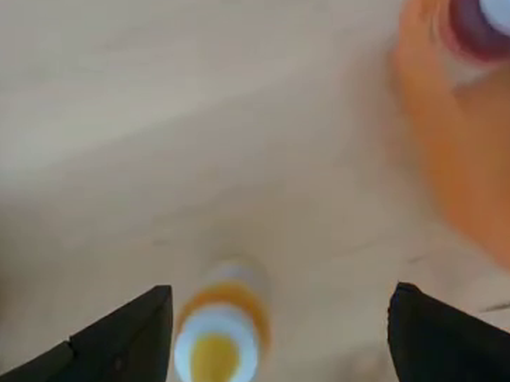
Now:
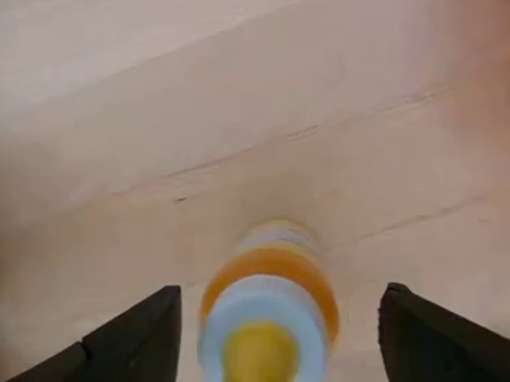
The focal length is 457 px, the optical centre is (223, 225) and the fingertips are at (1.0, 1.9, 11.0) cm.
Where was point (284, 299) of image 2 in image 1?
[230, 321]
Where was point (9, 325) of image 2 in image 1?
[8, 351]
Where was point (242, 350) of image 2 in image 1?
[202, 355]
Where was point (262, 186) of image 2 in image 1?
[222, 231]
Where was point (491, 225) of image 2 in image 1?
[390, 259]
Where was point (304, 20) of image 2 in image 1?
[249, 105]
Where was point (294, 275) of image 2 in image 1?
[240, 303]
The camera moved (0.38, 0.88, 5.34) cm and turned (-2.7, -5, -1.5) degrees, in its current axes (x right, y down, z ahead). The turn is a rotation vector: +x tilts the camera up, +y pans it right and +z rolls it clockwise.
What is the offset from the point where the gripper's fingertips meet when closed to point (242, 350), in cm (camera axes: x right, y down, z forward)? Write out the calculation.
In image 1: (202, 355)
Lens distortion: small
Corrected for the turn = (202, 355) rotated by (2.7, 5, 1.5) degrees = (239, 332)
Disparity in y = 332 − 350 = -18 px
Pixels from centre = 332 − 225 = 107 px
Depth = (focal length × move down − pixels from centre × move ahead) ÷ disparity = (457 × 0.88 − 107 × 5.34) ÷ (-18) = (402.16 − 571.38) ÷ (-18) = -169.22 ÷ (-18) = 9.4 cm
Right of the camera = (x − centre x) × depth ÷ focal length = (242 − 223) × 9.4 ÷ 457 = 0.4 cm
Down from the camera = (y − centre y) × depth ÷ focal length = (350 − 225) × 9.4 ÷ 457 = 2.6 cm
Offset = (right, down, depth) − fingertips = (0.4, 2.6, 9.4) − (1.0, 1.9, 11.0) = (-0.6, 0.7, -1.6) cm
If I closed now, would that point be between the fingertips? yes
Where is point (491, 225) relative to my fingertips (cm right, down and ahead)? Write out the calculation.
In image 1: (390, 259)
Lens distortion: small
Corrected for the turn = (390, 259) rotated by (2.7, 5, 1.5) degrees = (436, 243)
Disparity in x = 436 − 491 = -55 px
Pixels from centre = 436 − 223 = 213 px
Depth = (focal length × move right − pixels from centre × move ahead) ÷ disparity = (457 × 0.38 − 213 × 5.34) ÷ (-55) = (173.66 − 1137.42) ÷ (-55) = -963.76 ÷ (-55) = 17.5 cm
Right of the camera = (x − centre x) × depth ÷ focal length = (491 − 223) × 17.5 ÷ 457 = 10.3 cm
Down from the camera = (y − centre y) × depth ÷ focal length = (225 − 225) × 17.5 ÷ 457 = 0.0 cm
Offset = (right, down, depth) − fingertips = (10.3, 0.0, 17.5) − (1.0, 1.9, 11.0) = (9.3, -1.9, 6.5) cm
If I closed now, would that point be between the fingertips? no
